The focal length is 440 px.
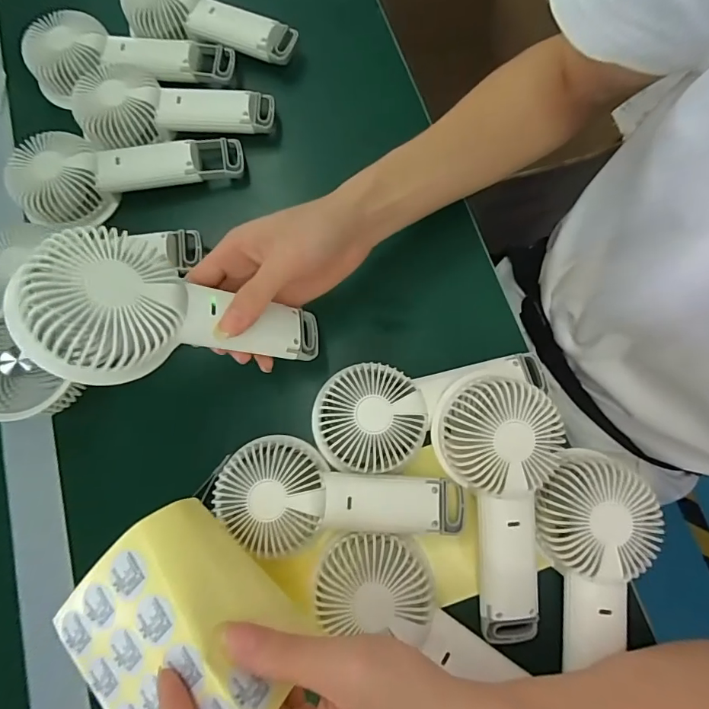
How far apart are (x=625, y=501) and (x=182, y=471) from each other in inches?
16.86

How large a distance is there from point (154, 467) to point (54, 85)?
397 millimetres

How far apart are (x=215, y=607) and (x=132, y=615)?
39mm

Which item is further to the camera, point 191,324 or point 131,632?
point 191,324

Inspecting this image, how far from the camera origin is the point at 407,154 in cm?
33.2

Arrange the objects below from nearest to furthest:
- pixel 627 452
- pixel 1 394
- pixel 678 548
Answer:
pixel 1 394 < pixel 627 452 < pixel 678 548

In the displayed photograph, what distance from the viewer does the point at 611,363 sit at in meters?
0.362

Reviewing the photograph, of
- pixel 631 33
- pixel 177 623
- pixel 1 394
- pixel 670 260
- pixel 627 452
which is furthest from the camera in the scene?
pixel 627 452

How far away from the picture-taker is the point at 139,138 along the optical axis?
40.2 centimetres

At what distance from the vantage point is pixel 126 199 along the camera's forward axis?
0.405 meters

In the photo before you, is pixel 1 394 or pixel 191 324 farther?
pixel 1 394

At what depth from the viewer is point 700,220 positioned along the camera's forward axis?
22.9 centimetres

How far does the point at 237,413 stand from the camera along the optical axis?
539 mm

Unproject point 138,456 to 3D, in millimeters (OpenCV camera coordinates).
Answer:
(-237, 111, 485)

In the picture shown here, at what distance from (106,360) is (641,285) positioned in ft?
1.128

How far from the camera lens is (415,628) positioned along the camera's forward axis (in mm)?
290

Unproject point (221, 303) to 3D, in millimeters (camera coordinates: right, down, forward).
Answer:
(-87, -34, 286)

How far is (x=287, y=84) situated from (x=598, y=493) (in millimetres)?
460

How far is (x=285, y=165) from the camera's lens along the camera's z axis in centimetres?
43.1

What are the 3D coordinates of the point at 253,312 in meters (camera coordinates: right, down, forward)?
(-0.065, -0.027, 0.281)

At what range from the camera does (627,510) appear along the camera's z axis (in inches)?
11.63

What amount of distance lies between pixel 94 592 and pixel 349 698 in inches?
5.47

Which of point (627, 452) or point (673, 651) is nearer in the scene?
point (673, 651)
